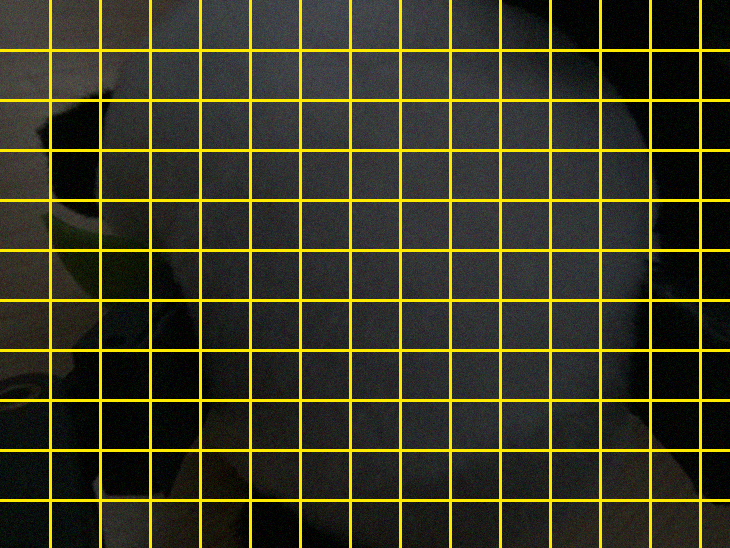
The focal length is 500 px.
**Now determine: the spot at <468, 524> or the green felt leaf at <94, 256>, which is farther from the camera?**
green felt leaf at <94, 256>

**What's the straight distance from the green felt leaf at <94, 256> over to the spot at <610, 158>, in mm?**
103

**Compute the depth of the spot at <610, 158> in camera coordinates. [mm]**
89

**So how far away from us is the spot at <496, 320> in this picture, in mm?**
70

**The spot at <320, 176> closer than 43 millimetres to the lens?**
no

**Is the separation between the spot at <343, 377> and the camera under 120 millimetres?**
yes

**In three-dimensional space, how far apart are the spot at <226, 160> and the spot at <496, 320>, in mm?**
45

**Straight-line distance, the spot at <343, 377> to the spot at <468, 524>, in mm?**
30

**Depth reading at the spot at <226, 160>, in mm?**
73

